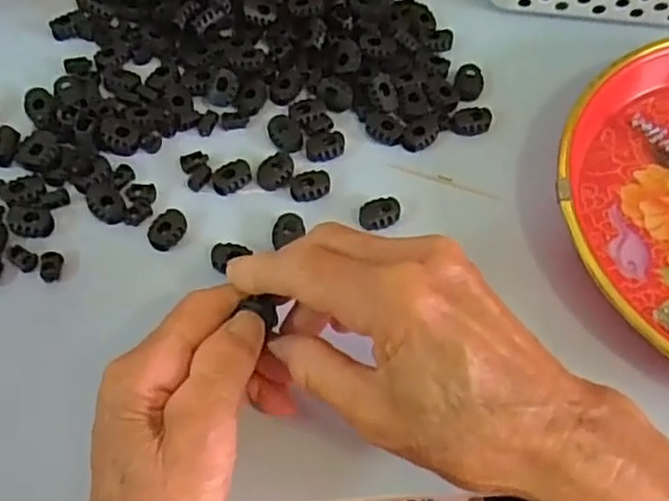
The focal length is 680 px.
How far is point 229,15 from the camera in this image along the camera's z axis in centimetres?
40.2

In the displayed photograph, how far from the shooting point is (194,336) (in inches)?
10.47

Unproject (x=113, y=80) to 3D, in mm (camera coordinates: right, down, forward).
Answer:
(-127, -98, 386)

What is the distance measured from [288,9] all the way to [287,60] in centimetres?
3.2

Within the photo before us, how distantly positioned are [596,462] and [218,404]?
129 mm

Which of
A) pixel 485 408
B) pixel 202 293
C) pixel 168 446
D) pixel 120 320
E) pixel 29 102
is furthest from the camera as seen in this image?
pixel 29 102

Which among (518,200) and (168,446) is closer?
(168,446)

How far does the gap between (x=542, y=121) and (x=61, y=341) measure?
11.41 inches

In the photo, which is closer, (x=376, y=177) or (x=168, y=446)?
(x=168, y=446)

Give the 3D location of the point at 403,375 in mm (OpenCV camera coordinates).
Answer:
(23, 41, 221)

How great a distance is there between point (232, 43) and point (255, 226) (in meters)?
0.124

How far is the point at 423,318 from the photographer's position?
0.709 feet

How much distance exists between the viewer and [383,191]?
0.367 meters

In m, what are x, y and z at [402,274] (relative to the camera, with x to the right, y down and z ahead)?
(0.022, 0.008, 0.219)

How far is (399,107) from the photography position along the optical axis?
386mm

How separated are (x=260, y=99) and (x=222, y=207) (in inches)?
2.83

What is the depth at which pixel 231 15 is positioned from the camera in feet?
1.322

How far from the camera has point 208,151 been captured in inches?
14.54

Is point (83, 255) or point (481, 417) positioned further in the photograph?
point (83, 255)

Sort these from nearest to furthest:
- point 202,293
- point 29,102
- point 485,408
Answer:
1. point 485,408
2. point 202,293
3. point 29,102

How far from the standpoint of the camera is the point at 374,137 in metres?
0.382

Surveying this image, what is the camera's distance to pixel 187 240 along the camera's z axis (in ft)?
1.140
